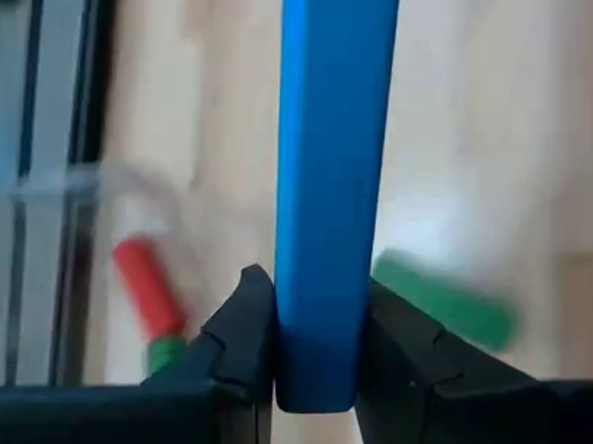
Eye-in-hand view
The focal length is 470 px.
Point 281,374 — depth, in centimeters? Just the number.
8.0

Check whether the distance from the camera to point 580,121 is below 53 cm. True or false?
True

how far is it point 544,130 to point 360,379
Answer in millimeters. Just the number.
211

